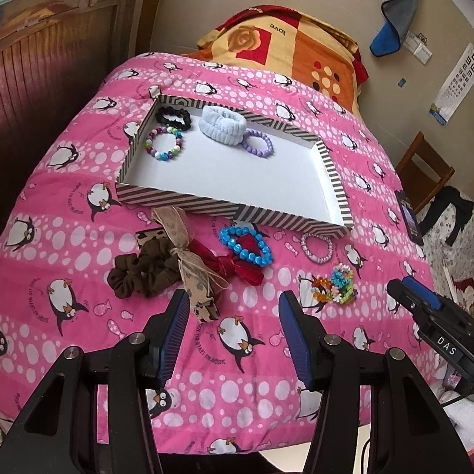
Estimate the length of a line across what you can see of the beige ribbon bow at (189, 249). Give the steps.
True span ≈ 12.3 cm
Edge pixels: (172, 207), (218, 316)
Span in the image = √((218 - 172)² + (316 - 207)²) = 118 px
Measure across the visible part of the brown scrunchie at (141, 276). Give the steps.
True span ≈ 4.6 cm
Edge pixels: (134, 253), (158, 294)
Span in the image = √((158 - 134)² + (294 - 253)²) = 48 px
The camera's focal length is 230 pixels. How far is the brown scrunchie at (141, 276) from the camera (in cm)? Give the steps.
Depth = focal length · true span / span in the image = 230 · 4.6 / 48 = 22.0 cm
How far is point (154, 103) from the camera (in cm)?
31.1
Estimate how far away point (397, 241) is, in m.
0.41
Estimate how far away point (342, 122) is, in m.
0.53
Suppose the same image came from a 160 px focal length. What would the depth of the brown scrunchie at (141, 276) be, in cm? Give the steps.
Depth = focal length · true span / span in the image = 160 · 4.6 / 48 = 15.3 cm
